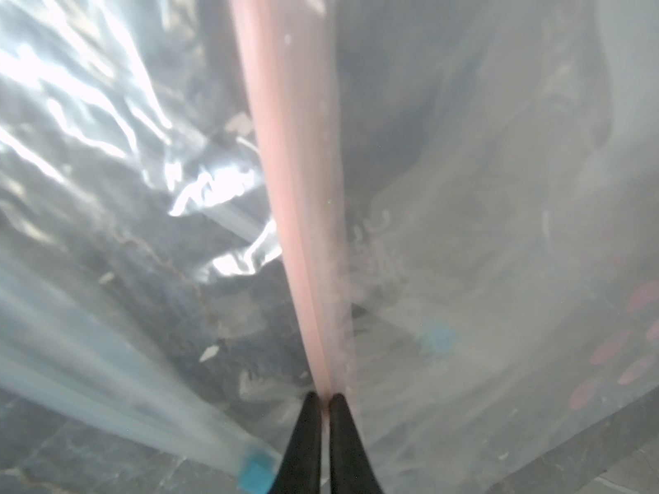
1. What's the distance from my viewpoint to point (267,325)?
It's about 8.3 cm away.
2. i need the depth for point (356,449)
Its depth is about 6.6 cm.
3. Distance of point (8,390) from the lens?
Approximately 6.8 cm.
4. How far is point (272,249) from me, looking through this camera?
7.3 cm or so.
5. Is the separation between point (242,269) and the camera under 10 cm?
Yes.
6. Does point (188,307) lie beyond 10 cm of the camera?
No.
